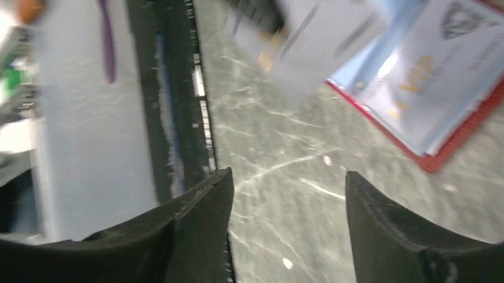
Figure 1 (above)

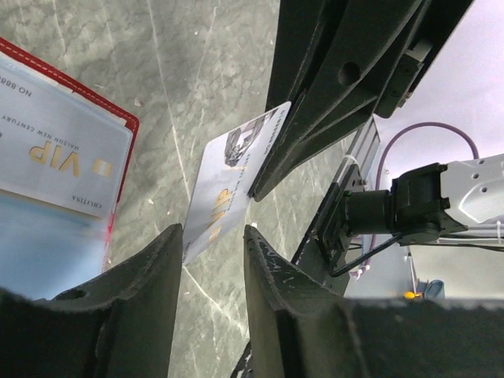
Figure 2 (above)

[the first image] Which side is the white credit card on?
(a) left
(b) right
(b) right
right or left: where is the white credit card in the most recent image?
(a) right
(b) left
(b) left
